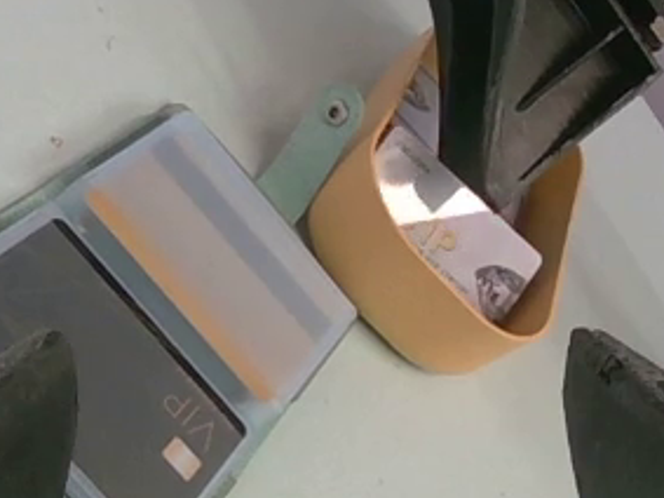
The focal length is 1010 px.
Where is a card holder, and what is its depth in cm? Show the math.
Location: (139, 301)
Edge pixels: (5, 206), (244, 466)
Size in pixels = √((244 - 5)² + (466 - 206)²) = 353 px
Actual size ≈ 10.3 cm
Distance = focal length · actual size / size in pixels = 1010 · 10.3 / 353 = 29.5 cm
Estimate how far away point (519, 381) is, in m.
0.437
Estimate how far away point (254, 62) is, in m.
0.423
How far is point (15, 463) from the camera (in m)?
0.119
